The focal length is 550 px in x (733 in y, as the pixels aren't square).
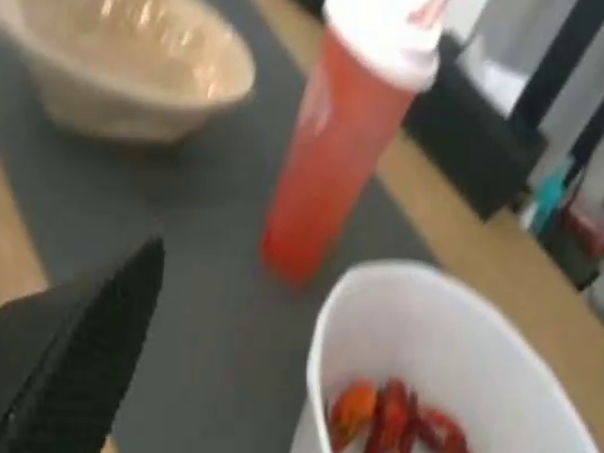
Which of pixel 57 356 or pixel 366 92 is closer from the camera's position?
pixel 57 356

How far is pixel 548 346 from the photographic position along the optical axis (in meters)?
0.619

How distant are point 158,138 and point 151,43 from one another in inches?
3.48

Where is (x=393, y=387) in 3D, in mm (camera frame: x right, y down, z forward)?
(72, 95, 420)

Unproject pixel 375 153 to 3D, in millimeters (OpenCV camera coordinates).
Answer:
(57, -42, 415)

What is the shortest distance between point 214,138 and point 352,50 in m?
0.223

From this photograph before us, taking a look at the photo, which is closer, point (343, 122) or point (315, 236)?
point (343, 122)

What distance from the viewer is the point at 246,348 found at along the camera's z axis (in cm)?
41.5

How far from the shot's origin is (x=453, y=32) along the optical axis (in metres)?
0.839

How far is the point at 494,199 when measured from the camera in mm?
719

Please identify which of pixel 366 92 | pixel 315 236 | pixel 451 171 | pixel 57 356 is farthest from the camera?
pixel 451 171

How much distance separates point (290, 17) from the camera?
2.694ft

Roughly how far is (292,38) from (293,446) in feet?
1.752

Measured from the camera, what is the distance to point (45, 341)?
0.086 meters

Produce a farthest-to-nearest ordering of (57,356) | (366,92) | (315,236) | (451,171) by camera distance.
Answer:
(451,171)
(315,236)
(366,92)
(57,356)

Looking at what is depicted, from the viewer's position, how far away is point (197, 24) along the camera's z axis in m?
0.535

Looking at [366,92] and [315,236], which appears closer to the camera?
[366,92]

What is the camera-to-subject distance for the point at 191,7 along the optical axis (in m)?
0.534

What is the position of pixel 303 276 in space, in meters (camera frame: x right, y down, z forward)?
(0.003, 0.033, 0.478)

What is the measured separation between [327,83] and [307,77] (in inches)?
13.61

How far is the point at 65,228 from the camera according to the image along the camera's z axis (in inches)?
15.97

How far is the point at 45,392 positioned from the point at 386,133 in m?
0.347

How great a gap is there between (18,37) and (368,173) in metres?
0.258
